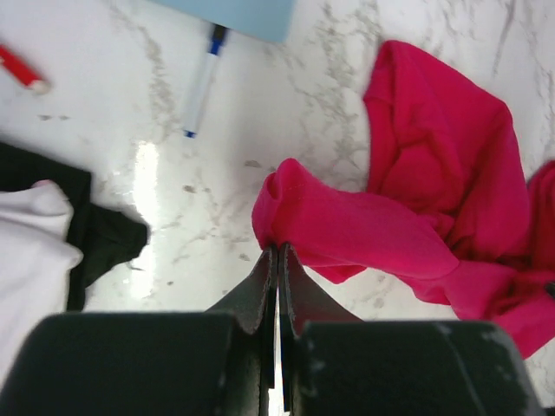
In this picture, how far from the camera is point (x=141, y=83) in cm? Format: JSON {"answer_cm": 28.0}
Give me the depth of point (x=183, y=164). Give it in cm. Format: JSON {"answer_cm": 30.2}
For this image, determine the depth of point (x=140, y=175). Give it in cm. Format: JSON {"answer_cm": 29.6}
Estimate depth: point (x=231, y=159). Give it in cm. Format: JSON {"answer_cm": 31.1}
Could you estimate how far point (x=108, y=219) is from the camera in cm? Format: JSON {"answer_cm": 28.1}
Can you estimate how far point (x=140, y=175) is from point (x=231, y=159) in cm? Format: JSON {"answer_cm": 8.1}
